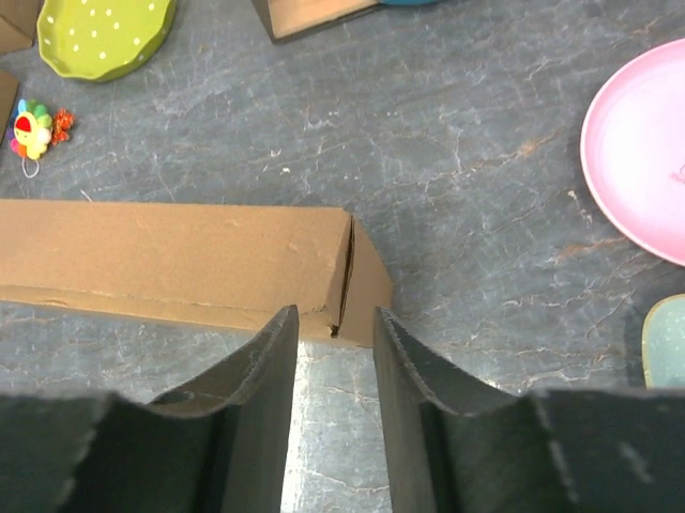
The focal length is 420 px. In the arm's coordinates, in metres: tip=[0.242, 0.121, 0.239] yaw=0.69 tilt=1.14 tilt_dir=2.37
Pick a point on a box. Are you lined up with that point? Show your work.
Box: pixel (217, 266)
Going straight down, the gripper lands at: (402, 347)
Gap right in the image: about -0.071 m
Gap up in the image: about 0.032 m
Image right, in the arm's axes = (cos(yaw), sin(yaw)) = (cos(0.69), sin(0.69)) = (0.771, 0.637)
Image up, in the arm's axes = (-sin(yaw), cos(yaw)) = (-0.637, 0.771)
Move = gap right * image right + gap up * image up = -0.071 * (0.771, 0.637) + 0.032 * (-0.637, 0.771) = (-0.075, -0.021) m
Target = tip + move = (0.242, 0.121) + (-0.075, -0.021) = (0.167, 0.100) m
Length of the move = sqrt((-0.075)^2 + (-0.021)^2) = 0.078 m
Lined up (within 0.02 m)? 0.078 >= 0.02, so no
